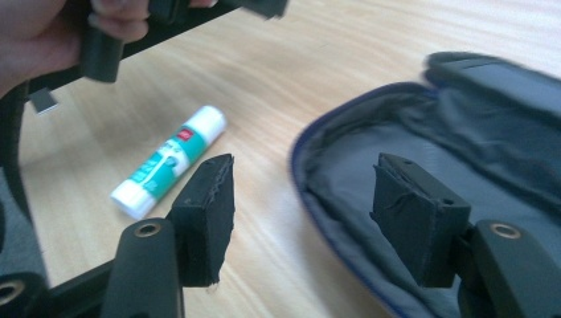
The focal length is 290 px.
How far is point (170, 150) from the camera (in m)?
0.203
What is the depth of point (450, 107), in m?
0.197
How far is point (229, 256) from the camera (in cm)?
16.9
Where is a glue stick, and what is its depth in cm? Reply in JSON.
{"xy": [143, 188], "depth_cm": 18.5}
